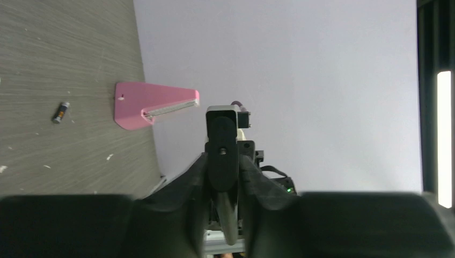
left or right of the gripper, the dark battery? left
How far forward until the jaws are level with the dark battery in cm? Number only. 19.4
